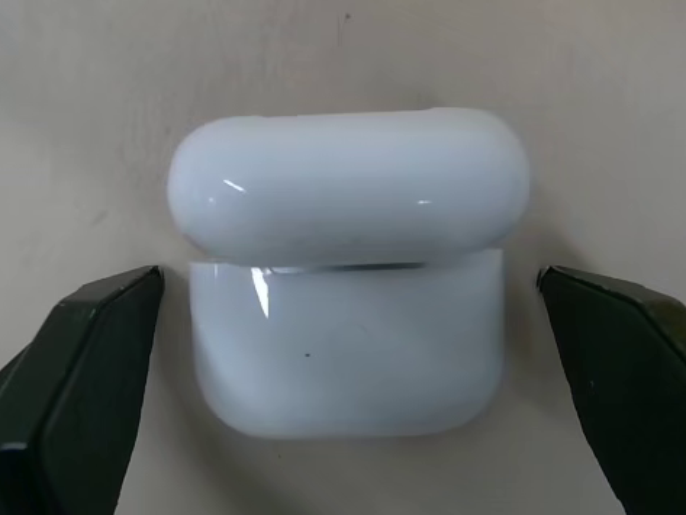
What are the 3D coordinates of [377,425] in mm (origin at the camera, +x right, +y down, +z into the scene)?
(5, 25, 85)

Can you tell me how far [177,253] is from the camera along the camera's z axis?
101 mm

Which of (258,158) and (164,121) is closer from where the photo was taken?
(258,158)

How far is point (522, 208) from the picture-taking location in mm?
79

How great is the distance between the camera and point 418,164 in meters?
0.072

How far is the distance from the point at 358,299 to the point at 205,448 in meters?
0.039

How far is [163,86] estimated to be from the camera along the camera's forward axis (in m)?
0.102

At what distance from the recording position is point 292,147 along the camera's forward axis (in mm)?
72

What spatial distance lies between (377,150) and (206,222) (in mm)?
24

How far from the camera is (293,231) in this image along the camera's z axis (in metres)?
0.073

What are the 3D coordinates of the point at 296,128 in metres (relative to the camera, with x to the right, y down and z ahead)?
(-0.006, -0.017, 0.073)

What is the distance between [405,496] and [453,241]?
0.152 feet

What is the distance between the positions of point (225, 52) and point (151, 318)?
50mm

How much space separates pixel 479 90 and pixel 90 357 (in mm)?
80

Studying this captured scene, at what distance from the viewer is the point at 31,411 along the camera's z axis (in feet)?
0.191

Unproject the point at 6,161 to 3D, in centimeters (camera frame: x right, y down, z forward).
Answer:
(-6.2, -1.8, 9.9)

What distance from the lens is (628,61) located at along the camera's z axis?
4.20 inches

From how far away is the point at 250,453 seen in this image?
9.6cm

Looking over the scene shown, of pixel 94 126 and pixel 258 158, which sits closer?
pixel 258 158

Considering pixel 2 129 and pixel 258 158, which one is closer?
pixel 258 158
